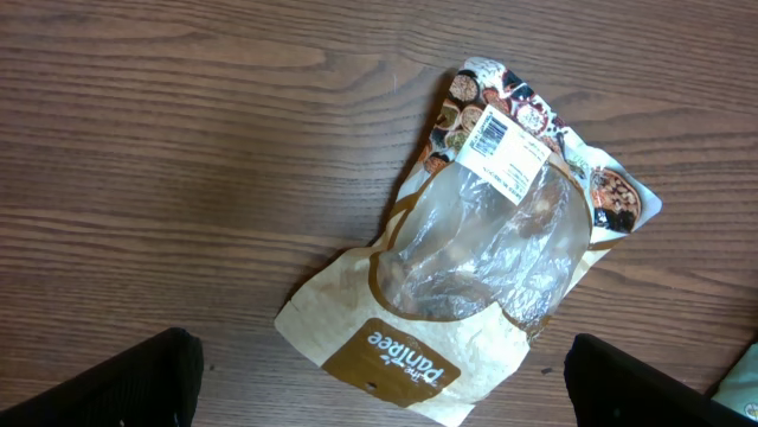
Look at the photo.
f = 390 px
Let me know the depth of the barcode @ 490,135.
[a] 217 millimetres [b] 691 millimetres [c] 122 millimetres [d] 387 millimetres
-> a
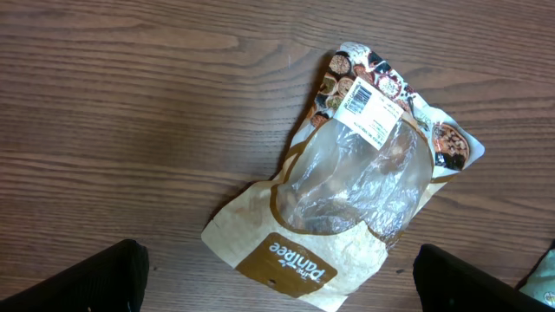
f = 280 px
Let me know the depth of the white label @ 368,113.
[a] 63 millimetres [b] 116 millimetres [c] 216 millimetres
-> c
